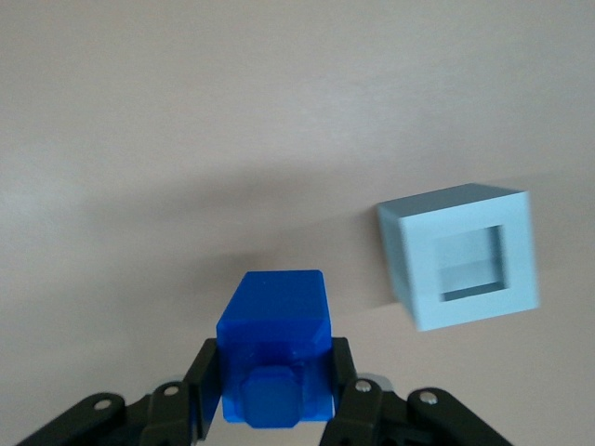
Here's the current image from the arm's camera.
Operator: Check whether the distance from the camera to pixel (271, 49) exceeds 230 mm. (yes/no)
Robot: Yes
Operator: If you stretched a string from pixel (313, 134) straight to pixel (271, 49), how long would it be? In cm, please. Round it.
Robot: Around 8 cm, point to point.
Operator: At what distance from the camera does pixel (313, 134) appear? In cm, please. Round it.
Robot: 32 cm.
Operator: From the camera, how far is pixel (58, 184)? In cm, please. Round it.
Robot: It's roughly 33 cm from the lens.
